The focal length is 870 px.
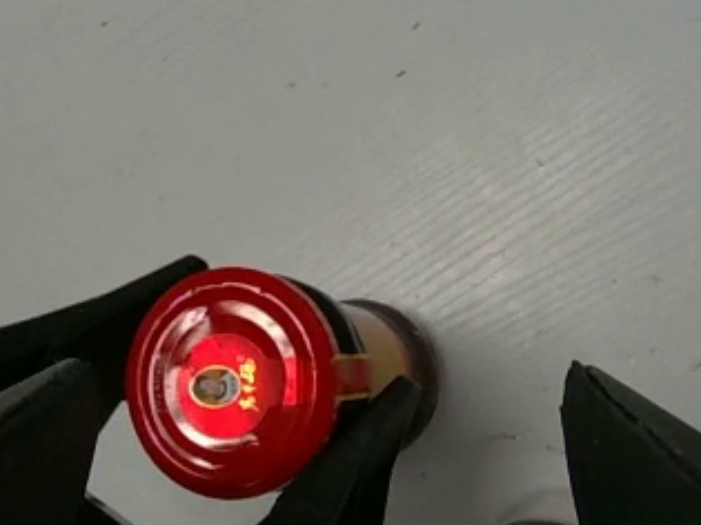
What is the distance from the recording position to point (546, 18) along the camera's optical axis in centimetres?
36.6

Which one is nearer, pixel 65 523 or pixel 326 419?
pixel 65 523

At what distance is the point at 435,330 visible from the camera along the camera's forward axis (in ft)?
1.196

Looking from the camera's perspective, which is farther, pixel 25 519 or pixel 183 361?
pixel 183 361

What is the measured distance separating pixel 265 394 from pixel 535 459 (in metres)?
0.149

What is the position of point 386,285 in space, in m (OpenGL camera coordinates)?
(0.015, -0.010, -0.374)

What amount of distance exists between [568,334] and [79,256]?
23.6 centimetres

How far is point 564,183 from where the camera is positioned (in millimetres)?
355

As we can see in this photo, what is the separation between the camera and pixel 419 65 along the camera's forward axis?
15.05 inches

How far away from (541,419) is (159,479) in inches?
6.93

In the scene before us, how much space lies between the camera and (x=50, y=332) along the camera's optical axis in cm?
26.5

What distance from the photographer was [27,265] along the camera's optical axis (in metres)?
0.436

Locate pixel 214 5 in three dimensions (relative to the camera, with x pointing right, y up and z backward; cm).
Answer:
(-6.5, 12.2, -42.0)

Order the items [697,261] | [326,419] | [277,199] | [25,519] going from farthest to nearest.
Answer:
[277,199] > [697,261] > [326,419] > [25,519]

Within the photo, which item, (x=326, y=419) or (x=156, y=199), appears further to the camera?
(x=156, y=199)

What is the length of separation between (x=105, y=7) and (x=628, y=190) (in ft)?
0.887

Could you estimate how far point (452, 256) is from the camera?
14.42 inches

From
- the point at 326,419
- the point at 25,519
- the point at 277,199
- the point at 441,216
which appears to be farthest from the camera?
the point at 277,199

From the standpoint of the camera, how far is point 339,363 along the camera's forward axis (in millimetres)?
243

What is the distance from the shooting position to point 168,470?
0.246 m

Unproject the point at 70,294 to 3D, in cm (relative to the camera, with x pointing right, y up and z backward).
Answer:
(-13.7, -1.6, -42.6)

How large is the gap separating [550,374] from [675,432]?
24.0 centimetres

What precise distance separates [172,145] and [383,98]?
4.16 inches
